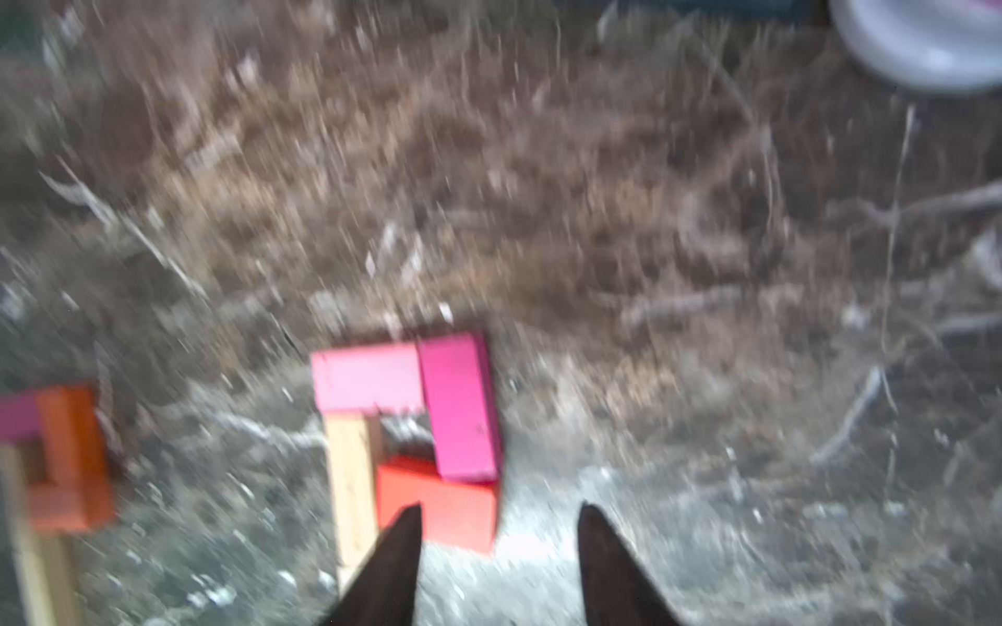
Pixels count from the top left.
the pink block at <454, 357> grasp width: 0.031 m
